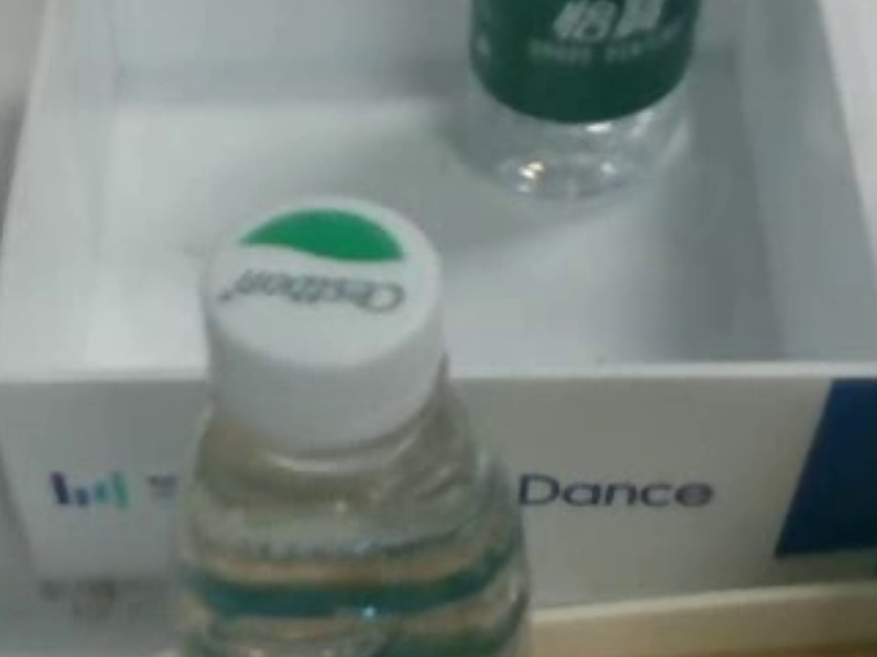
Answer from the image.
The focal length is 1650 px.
Query: Next: the white box or the white-and-green cap, which is closer to the camera?
a: the white-and-green cap
b: the white box
Result: a
Query: Find the real distance, not the image one, between the white box at column 672, row 321 and the white-and-green cap at column 324, row 297.
a: 26 centimetres
b: 54 centimetres
Result: a
Query: How broad is the white-and-green cap? No need to be exact.
Result: 3 centimetres
